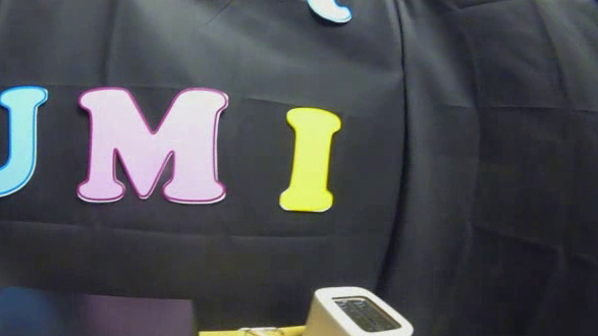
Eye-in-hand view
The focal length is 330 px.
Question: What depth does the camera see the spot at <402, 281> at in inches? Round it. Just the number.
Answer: 40

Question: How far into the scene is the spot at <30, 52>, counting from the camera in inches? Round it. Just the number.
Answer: 23

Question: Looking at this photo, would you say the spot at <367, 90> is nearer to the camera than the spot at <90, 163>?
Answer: No.

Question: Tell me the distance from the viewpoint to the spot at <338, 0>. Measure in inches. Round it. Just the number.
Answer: 39

